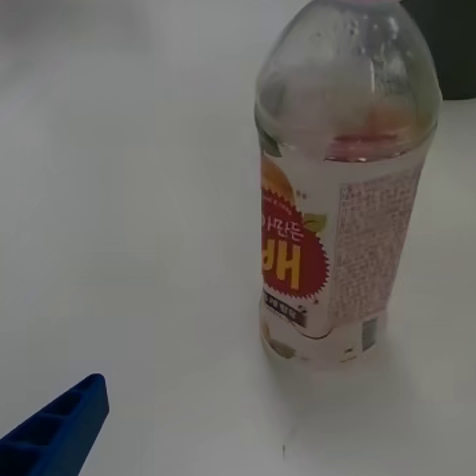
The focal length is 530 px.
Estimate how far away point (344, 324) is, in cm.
23.6
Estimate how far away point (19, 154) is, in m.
0.383
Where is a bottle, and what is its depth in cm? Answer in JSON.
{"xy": [347, 115], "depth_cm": 16.4}
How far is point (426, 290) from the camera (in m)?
0.316
